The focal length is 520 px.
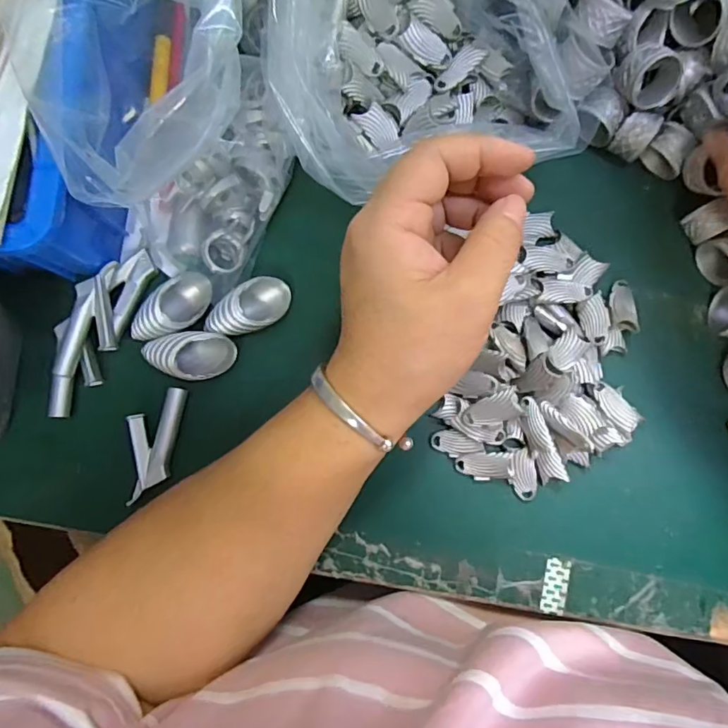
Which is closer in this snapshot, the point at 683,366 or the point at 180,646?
the point at 180,646

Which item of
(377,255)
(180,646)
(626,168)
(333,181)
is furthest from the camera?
(626,168)

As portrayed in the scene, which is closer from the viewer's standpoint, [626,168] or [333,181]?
[333,181]

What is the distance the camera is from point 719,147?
0.771ft

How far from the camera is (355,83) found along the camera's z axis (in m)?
0.263

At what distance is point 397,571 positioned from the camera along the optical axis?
276 mm

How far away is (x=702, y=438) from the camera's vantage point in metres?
0.281

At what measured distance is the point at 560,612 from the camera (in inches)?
10.69

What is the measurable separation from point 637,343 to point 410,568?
0.576 ft

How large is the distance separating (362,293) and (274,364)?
106 mm

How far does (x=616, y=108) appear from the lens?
276 millimetres

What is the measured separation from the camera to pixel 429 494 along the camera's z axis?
0.282 metres

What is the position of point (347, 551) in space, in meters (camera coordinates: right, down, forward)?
(-0.009, 0.101, 0.278)

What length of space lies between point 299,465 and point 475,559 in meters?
0.126

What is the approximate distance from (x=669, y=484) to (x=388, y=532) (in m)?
0.154

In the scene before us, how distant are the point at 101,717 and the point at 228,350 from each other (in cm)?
16.9

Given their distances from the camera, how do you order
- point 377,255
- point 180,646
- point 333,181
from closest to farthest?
point 377,255 < point 180,646 < point 333,181

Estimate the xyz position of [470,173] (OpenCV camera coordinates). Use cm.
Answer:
(4.1, -7.4, 20.0)

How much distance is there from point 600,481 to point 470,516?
0.073 metres

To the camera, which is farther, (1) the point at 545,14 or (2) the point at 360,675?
(1) the point at 545,14

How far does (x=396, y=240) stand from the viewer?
18.9cm

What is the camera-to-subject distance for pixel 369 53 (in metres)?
0.260

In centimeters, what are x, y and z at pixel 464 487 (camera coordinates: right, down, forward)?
(5.4, 6.7, 28.1)
